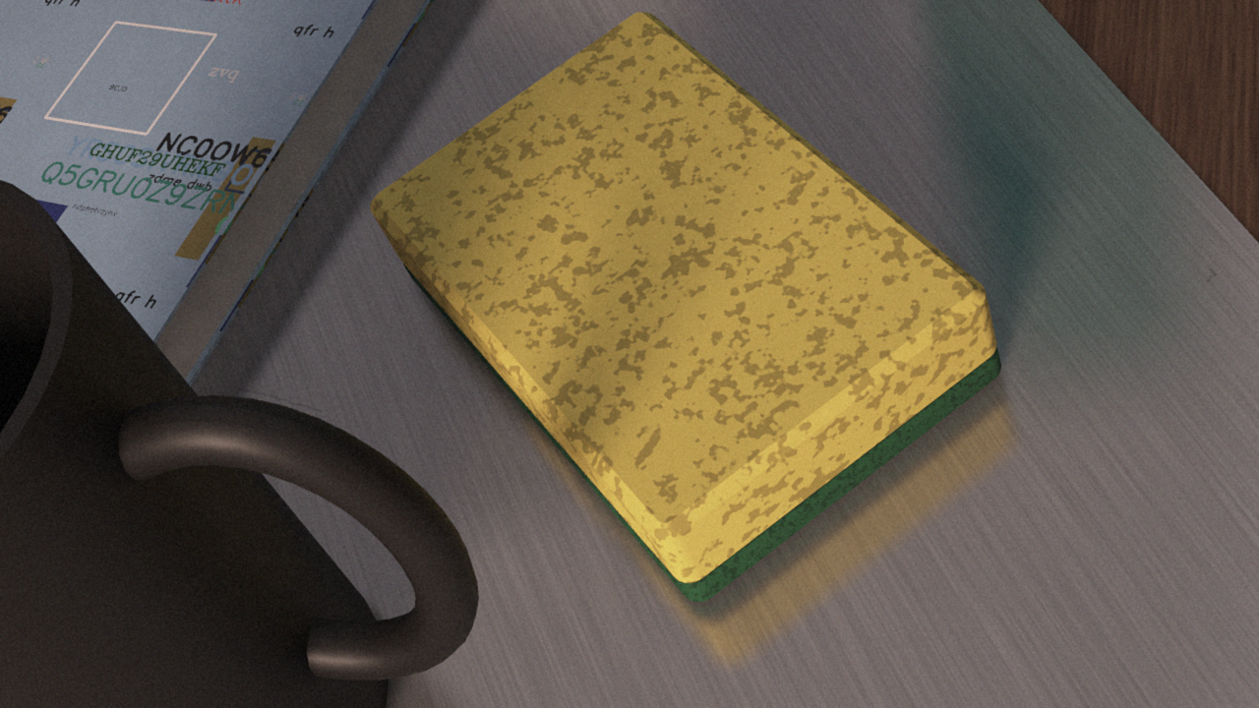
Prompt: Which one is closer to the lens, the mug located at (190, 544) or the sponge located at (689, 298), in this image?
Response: mug

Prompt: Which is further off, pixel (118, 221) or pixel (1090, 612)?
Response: pixel (118, 221)

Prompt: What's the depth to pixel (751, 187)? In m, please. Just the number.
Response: 0.345

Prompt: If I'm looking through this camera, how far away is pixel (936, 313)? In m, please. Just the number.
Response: 0.315

